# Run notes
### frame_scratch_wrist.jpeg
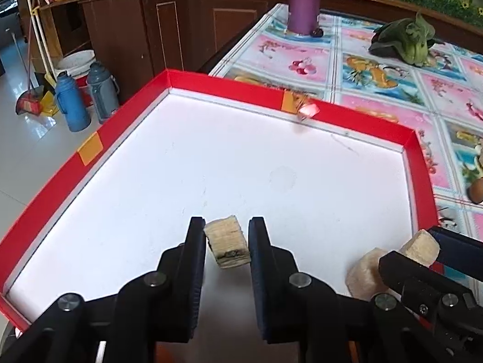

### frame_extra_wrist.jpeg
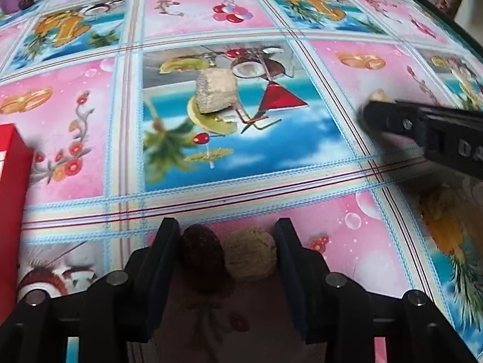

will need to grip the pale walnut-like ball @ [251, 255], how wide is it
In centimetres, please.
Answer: 2.1 centimetres
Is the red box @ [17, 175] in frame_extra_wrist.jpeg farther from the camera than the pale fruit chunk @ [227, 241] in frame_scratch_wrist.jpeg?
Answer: yes
